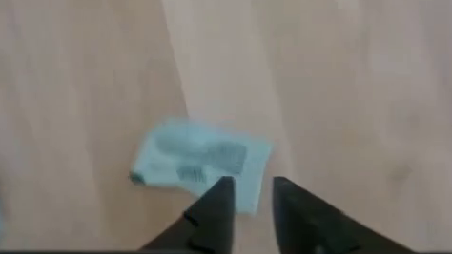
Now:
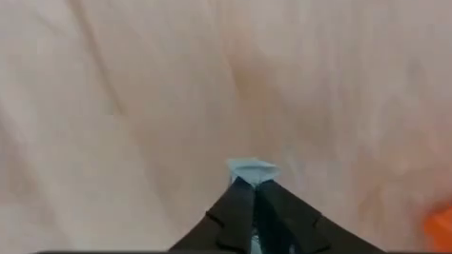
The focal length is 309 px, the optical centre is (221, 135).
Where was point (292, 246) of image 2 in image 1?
on the gripper
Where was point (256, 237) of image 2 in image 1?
on the gripper
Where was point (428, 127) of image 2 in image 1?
out of view
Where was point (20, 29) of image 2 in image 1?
out of view
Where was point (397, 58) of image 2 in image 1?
out of view
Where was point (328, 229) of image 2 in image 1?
on the gripper
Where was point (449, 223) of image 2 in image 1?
out of view
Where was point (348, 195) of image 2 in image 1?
out of view
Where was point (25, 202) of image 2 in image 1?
out of view
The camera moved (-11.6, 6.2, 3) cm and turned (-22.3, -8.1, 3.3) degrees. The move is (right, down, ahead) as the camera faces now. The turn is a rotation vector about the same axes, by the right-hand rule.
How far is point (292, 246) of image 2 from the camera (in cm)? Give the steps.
Same point in image 1: it moves with the camera, so can't triangulate
Estimated depth ~ 6.6 cm
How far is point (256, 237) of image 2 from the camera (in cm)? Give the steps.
Same point in image 1: it moves with the camera, so can't triangulate
Estimated depth ~ 9.7 cm
